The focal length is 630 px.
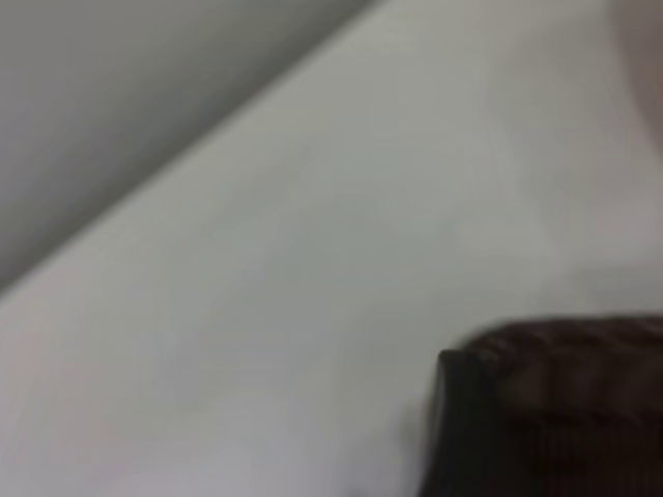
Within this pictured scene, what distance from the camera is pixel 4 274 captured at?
1.643 ft

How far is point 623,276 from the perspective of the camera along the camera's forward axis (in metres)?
0.350

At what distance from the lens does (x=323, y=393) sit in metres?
0.372

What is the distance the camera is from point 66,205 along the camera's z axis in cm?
49.1

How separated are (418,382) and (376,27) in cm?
24.0

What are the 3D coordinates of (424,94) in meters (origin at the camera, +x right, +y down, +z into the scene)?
(0.055, -0.104, 0.410)

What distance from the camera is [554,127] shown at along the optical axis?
38.2 centimetres

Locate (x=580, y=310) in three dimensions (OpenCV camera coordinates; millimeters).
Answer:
(132, 30, 350)

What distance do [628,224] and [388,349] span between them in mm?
151

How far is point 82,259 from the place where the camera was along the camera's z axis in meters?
0.437

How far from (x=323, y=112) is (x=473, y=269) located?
147 millimetres

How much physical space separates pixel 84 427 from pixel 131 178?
200 millimetres

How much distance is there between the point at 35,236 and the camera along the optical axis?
1.623ft

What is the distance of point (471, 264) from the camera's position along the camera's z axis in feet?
1.221

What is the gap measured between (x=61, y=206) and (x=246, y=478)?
260 millimetres

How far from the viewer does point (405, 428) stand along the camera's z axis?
35.6 centimetres

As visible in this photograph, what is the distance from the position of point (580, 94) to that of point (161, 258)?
0.283 m

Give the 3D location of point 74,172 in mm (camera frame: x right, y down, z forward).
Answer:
(-196, -62, 475)
